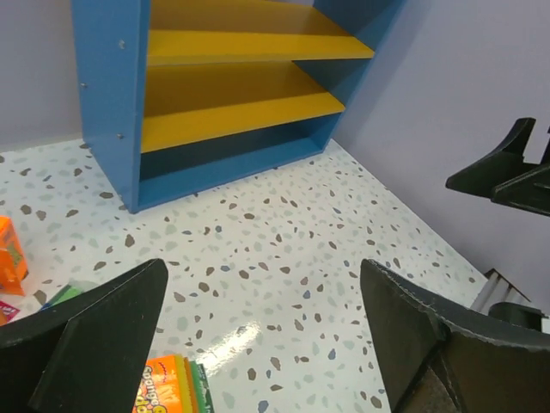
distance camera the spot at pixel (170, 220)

57.4 cm

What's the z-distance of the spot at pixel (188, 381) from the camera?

37.5 cm

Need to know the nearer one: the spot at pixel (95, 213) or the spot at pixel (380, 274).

the spot at pixel (380, 274)

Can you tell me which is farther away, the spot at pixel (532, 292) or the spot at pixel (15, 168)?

the spot at pixel (532, 292)

